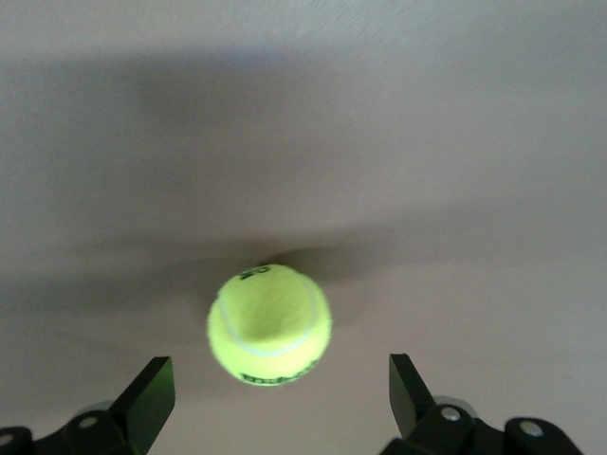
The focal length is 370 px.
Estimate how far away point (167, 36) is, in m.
0.169
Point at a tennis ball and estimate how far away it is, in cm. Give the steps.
Location: (268, 322)
Edge pixels: (241, 380), (296, 271)
Size in pixels = √((296 − 241)² + (380 − 271)²) = 122 px
Physical size ≈ 6.5 cm
Distance from the camera = focal length × physical size / size in pixels = 370 × 6.5 / 122 = 19.7 cm
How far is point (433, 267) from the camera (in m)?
0.236
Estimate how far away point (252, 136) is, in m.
0.192
